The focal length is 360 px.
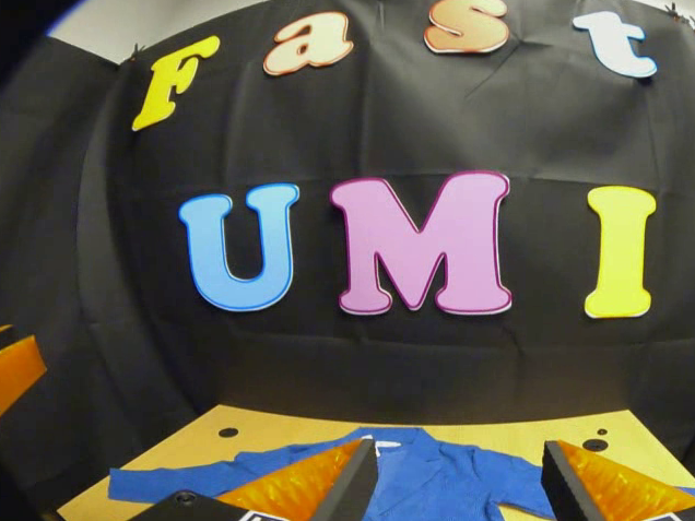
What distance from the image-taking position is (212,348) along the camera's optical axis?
84.8 cm

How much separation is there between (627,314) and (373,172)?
64.6cm

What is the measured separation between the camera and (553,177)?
0.592 m

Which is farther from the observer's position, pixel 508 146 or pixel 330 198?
pixel 330 198

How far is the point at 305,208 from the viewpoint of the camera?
29.63 inches

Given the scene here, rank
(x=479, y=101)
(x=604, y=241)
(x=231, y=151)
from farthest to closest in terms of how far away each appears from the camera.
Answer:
(x=231, y=151)
(x=479, y=101)
(x=604, y=241)

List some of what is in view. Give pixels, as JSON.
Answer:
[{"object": "table", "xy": [564, 434]}]

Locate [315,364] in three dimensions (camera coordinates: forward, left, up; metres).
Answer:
(0.799, 0.087, -0.273)

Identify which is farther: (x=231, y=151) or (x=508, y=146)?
(x=231, y=151)

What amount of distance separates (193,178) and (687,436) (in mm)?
1529

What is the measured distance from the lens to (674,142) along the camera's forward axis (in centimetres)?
49.7

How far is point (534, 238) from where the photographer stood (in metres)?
0.609

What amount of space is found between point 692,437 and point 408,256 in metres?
0.972

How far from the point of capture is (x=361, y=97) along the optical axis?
69.8cm

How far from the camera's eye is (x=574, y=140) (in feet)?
1.894

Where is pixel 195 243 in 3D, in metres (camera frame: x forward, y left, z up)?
(0.809, 0.386, 0.055)

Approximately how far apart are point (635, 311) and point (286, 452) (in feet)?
2.799

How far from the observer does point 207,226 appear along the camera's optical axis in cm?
80.0
